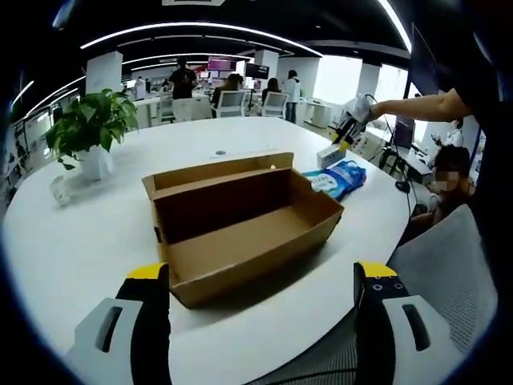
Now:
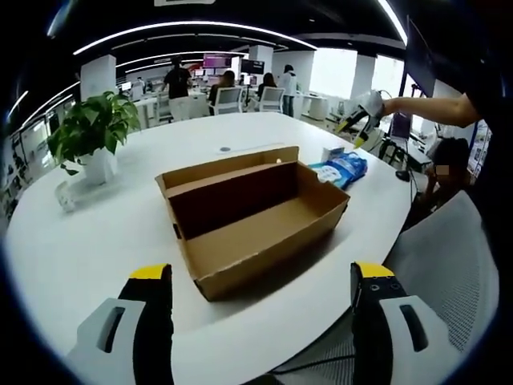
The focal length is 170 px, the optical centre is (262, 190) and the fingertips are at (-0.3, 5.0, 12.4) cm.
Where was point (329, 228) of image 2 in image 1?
[321, 240]
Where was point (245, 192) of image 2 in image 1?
[234, 197]
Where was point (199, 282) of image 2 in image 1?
[174, 290]
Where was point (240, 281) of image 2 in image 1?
[218, 290]
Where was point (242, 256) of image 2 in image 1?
[220, 266]
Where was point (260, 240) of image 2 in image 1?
[244, 249]
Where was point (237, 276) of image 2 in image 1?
[215, 285]
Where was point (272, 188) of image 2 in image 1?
[264, 195]
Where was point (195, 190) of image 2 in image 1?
[182, 193]
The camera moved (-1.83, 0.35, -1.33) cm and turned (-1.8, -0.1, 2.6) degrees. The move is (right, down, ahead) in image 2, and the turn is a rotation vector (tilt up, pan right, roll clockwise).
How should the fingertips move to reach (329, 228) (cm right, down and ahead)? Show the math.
Match in image 1: (321, 240)
Lens distortion: small
Corrected for the turn = (321, 240) rotated by (1.8, 0.1, -2.6) degrees = (323, 232)
Parallax in x = 323 − 329 = -6 px, too small to triangulate
Estimated depth ≈ 31.3 cm
Right of the camera ≈ 13.4 cm
Down from the camera ≈ 7.6 cm
Offset = (right, down, depth) − fingertips = (13.4, 7.6, 31.3) − (-0.3, 5.0, 12.4) = (13.7, 2.6, 18.9) cm
Is that point where the fingertips would close? no
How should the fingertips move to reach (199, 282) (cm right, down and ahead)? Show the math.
Match in image 1: (174, 290)
Lens distortion: too large to triangulate
Estimated depth ≈ 15.5 cm
Right of the camera ≈ -6.8 cm
Down from the camera ≈ 10.0 cm
Offset = (right, down, depth) − fingertips = (-6.8, 10.0, 15.5) − (-0.3, 5.0, 12.4) = (-6.5, 5.0, 3.1) cm
Is that point where the fingertips would close? no
